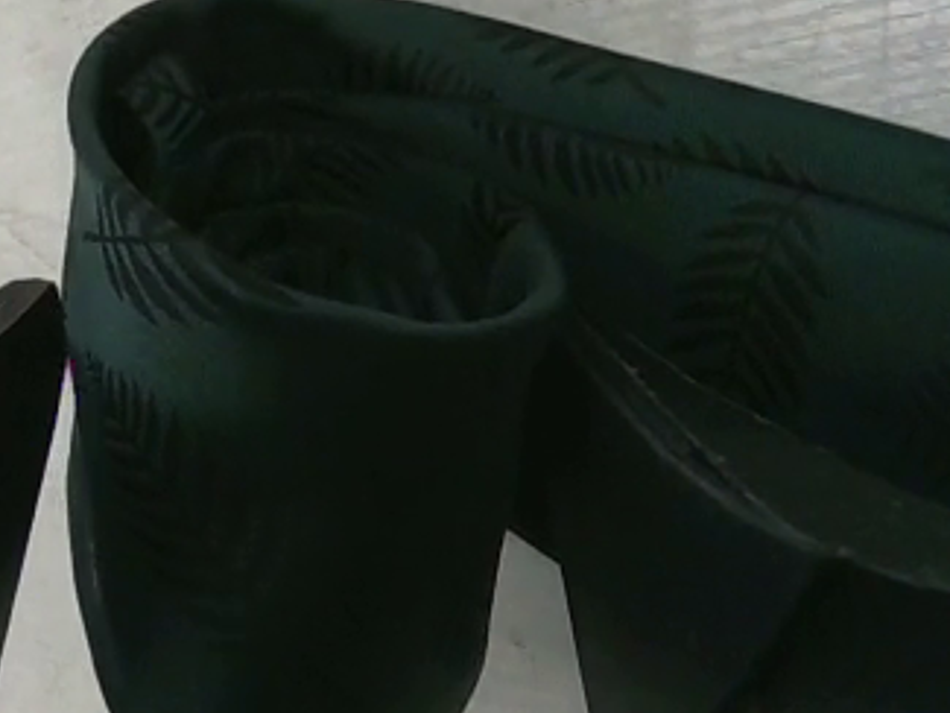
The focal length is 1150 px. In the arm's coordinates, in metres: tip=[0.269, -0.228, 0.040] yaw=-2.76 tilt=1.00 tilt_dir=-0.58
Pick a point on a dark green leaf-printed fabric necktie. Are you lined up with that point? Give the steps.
Dark green leaf-printed fabric necktie: at (407, 258)
Spot straight below the gripper: (332, 308)
Offset right in the image ≈ 0.007 m
Offset up in the image ≈ 0.007 m
Image right, in the arm's axes = (cos(yaw), sin(yaw)) = (cos(-2.76), sin(-2.76)) = (-0.928, -0.372)
Image up, in the arm's axes = (-sin(yaw), cos(yaw)) = (0.372, -0.928)
Move = offset right × image right + offset up × image up = 0.007 × (-0.928, -0.372) + 0.007 × (0.372, -0.928) = (-0.004, -0.009) m
Goal = tip + move = (0.269, -0.228) + (-0.004, -0.009) = (0.265, -0.237) m
Length of the move = √((-0.004)² + (-0.009)²) = 0.010 m
Lined up (within 0.02 m)? 0.010 < 0.02, so yes
